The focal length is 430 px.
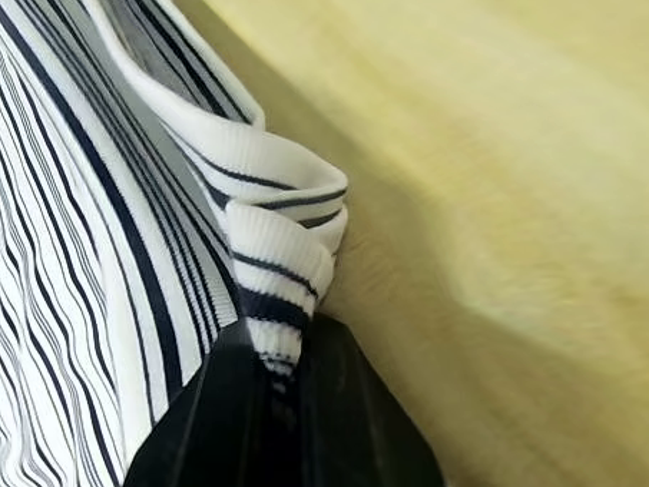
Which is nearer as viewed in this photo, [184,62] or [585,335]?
[585,335]

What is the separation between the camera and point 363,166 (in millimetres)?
94

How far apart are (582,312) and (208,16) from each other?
0.400 ft

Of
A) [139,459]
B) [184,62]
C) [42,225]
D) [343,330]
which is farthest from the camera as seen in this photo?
[42,225]

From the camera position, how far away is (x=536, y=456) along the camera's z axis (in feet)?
0.225

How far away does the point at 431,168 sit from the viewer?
8.8 cm

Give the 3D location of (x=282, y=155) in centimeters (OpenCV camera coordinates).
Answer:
(-0.9, -1.9, 9.6)

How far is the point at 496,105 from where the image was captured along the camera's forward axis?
0.084 m

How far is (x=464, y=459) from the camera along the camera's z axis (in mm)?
73

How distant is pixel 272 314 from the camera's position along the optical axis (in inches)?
2.97

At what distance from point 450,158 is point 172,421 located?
6.8 centimetres

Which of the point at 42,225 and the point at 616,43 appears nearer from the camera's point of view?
the point at 616,43

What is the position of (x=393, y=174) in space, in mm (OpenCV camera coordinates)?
(14, -14, 91)

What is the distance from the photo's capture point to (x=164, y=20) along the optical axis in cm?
13.7

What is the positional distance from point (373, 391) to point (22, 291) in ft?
0.593

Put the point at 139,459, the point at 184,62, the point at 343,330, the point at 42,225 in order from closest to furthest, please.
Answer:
the point at 139,459 → the point at 343,330 → the point at 184,62 → the point at 42,225

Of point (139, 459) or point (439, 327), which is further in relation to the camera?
point (439, 327)

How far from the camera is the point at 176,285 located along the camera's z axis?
0.106 m

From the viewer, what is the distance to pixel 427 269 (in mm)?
83

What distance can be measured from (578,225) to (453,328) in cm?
2.5

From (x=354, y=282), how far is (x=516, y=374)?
33mm

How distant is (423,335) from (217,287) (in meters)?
0.048

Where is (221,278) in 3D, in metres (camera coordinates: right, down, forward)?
(-0.024, 0.008, 0.100)
